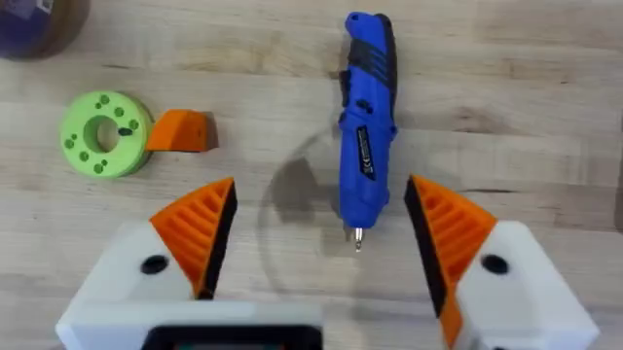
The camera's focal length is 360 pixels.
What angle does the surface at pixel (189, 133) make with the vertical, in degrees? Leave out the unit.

2

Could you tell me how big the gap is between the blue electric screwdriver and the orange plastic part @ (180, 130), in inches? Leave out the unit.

5.1

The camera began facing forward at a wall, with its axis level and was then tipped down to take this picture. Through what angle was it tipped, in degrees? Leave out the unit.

86

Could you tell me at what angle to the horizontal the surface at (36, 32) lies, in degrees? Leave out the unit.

84

